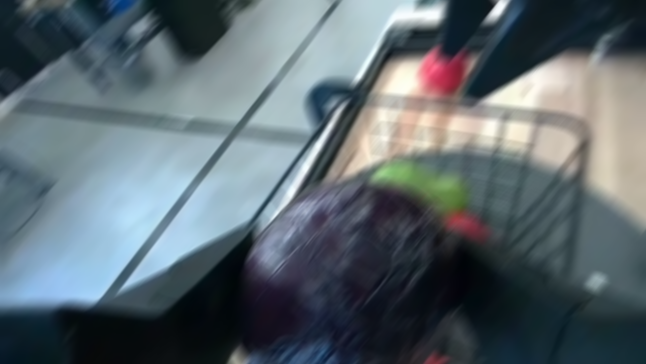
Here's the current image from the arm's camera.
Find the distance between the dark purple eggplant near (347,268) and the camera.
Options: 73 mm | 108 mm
73 mm
